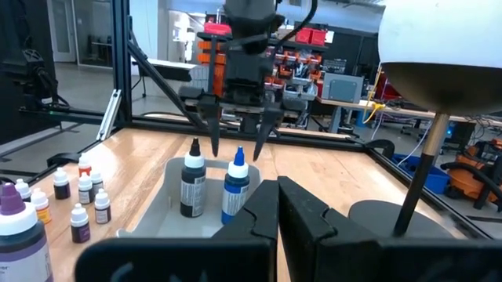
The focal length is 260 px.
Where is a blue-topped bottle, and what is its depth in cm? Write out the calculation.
Pixel: (235, 184)
Edges: (223, 184), (248, 186)
Apparent span = √((248 − 223)² + (186 − 184)²) = 25 px
Actual span ≈ 3.3 cm
Distance from the camera = focal length × actual span / apparent span = 260 × 3.3 / 25 = 34.3 cm
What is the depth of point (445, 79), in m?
0.264
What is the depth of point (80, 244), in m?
0.305
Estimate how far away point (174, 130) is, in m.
0.729
